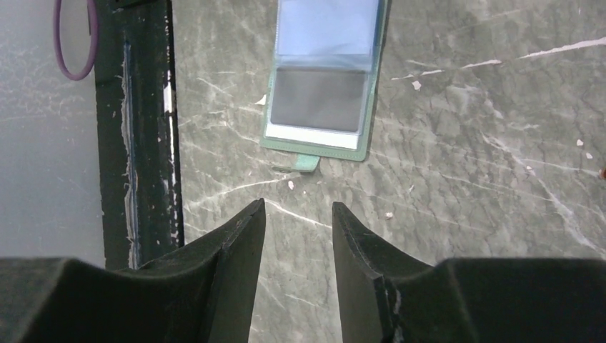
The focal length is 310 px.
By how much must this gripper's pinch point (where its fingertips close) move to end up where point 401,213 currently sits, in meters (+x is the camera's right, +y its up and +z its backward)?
(0.085, -0.018, -0.113)

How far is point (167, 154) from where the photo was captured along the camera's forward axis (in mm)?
352

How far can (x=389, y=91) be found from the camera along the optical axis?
0.267 m

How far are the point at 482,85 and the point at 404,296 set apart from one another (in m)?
0.247

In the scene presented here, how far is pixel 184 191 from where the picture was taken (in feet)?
1.129

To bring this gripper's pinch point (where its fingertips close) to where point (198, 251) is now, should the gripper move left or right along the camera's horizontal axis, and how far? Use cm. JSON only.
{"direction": "left", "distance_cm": 2.5}

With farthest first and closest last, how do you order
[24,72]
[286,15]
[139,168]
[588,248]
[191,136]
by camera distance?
[24,72] → [139,168] → [191,136] → [286,15] → [588,248]

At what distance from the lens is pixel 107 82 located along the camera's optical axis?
0.381 metres

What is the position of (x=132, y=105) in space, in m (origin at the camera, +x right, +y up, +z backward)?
(-0.210, 0.077, -0.367)

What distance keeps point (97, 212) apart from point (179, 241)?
5.16 inches

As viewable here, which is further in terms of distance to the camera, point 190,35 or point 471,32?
point 190,35

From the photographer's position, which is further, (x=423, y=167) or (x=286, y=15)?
(x=286, y=15)

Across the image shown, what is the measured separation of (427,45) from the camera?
0.256 m

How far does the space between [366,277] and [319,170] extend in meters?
0.229

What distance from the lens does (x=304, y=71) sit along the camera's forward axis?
0.283 m

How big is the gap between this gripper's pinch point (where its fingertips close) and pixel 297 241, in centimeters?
15.4

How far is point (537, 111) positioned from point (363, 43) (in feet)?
0.471

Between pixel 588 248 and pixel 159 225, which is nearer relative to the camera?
pixel 588 248

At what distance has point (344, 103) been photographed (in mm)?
269

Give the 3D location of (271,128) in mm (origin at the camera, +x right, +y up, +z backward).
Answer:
(-36, 40, -297)

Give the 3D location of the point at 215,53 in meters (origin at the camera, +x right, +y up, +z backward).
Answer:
(-0.100, 0.124, -0.331)

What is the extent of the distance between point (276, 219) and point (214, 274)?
23.4 cm

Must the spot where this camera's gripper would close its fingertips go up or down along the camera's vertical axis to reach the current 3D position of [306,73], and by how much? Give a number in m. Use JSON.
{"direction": "up", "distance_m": 0.106}

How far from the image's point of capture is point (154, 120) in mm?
359

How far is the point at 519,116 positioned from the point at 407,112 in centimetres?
8.2

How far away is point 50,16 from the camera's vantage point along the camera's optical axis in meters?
0.425

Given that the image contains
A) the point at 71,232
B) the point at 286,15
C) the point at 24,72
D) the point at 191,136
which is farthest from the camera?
the point at 24,72
